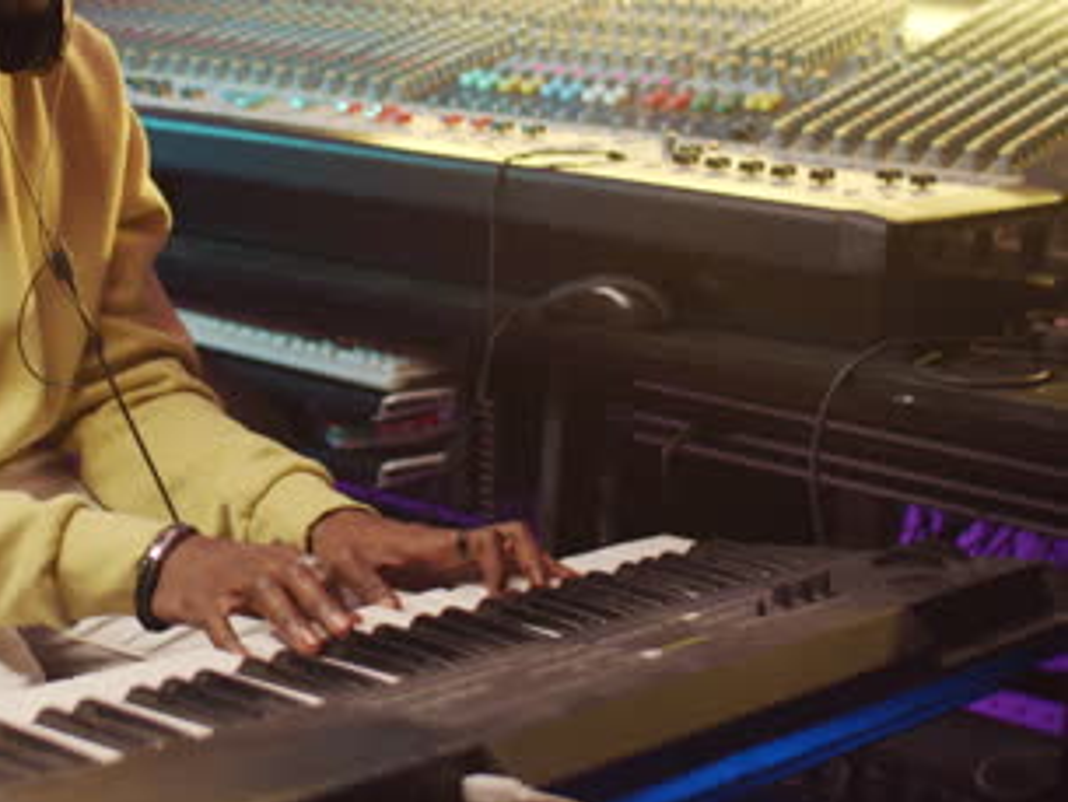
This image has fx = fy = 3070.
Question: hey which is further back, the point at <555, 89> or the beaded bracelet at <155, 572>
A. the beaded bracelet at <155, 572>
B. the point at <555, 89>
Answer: B.

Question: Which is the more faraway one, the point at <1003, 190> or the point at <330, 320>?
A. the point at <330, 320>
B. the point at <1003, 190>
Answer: A.

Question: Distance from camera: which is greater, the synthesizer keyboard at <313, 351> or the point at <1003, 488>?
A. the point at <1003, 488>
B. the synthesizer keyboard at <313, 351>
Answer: B.

